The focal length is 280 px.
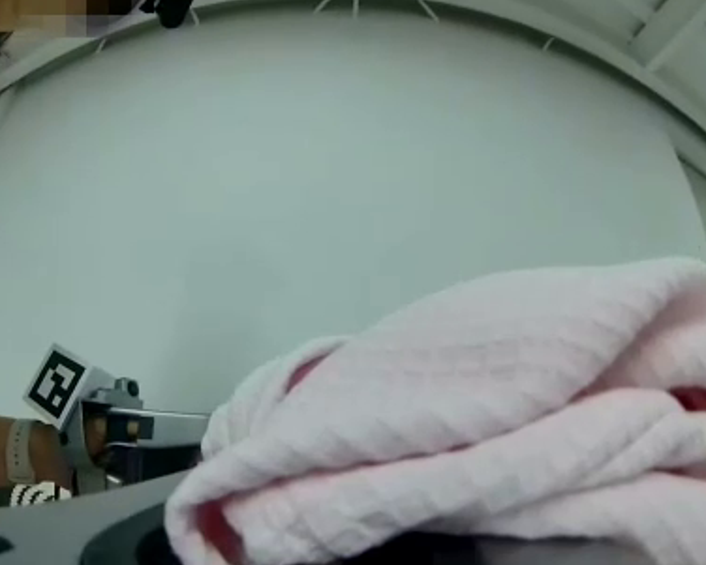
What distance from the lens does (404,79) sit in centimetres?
101.7

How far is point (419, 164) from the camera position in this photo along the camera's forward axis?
35.61 inches

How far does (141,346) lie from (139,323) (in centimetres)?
6.9

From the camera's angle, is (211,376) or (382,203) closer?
(211,376)

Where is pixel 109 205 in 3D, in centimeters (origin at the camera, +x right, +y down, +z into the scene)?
(-81.2, -30.4, 75.3)

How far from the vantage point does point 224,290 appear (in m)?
0.73

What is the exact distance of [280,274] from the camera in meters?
0.76

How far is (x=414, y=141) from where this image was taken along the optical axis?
928 mm

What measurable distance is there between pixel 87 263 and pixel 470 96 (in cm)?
151.1

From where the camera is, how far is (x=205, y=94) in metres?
0.92

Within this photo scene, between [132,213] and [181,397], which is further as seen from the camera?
[132,213]

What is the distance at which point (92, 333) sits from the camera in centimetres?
63.6

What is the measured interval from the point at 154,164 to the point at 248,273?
55.7 centimetres

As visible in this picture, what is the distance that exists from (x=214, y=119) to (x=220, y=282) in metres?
0.62

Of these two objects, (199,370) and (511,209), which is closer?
(199,370)

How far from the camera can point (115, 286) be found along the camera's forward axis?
0.69 metres

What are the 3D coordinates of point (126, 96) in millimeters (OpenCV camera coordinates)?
(-906, -862, 895)

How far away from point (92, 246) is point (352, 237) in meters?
0.85

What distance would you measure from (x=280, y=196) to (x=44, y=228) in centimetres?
93.9

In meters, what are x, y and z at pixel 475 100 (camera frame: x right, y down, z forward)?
(0.493, -0.700, 1.032)

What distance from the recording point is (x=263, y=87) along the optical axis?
3.093ft
